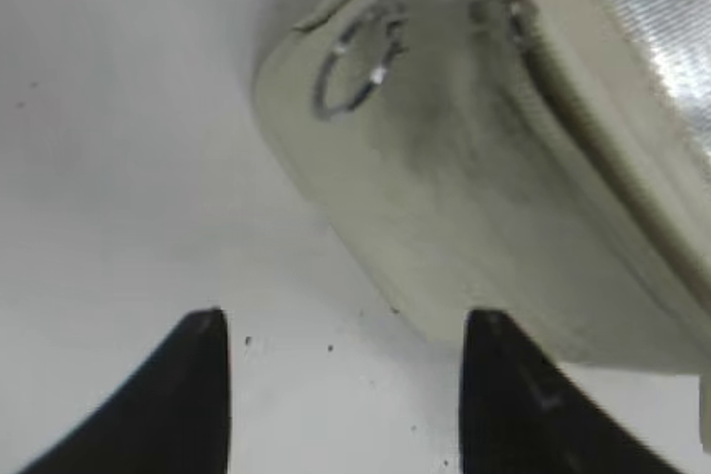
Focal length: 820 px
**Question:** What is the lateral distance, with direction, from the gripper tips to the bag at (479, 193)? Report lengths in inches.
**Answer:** 1.2 in to the right.

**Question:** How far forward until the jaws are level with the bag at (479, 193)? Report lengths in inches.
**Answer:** 2.8 in.

